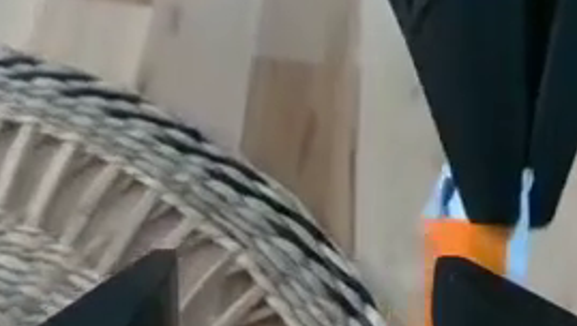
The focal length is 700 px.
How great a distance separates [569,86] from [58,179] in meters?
0.182

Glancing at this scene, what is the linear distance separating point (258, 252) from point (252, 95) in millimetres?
67

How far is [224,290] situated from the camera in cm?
22.4

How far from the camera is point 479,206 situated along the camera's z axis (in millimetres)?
103

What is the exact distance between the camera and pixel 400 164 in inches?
10.24

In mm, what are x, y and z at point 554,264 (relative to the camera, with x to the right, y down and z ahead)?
(93, 36, 248)

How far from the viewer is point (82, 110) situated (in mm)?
251

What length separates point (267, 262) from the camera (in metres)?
0.230

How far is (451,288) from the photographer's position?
10.1cm

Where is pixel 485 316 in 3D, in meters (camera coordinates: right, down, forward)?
(0.025, 0.019, 0.089)

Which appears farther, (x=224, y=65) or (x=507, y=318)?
(x=224, y=65)

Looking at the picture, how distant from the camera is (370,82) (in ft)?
0.912

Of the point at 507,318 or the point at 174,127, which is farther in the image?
the point at 174,127

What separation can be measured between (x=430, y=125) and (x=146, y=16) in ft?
0.399

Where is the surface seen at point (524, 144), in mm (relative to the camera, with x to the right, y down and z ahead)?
(34, -3, 102)

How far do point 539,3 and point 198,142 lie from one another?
161mm

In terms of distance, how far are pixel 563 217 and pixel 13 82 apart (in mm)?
208

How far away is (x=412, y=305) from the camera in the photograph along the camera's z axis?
23.3cm

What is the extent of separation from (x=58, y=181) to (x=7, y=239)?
26 mm

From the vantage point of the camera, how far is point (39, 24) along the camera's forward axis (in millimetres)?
272
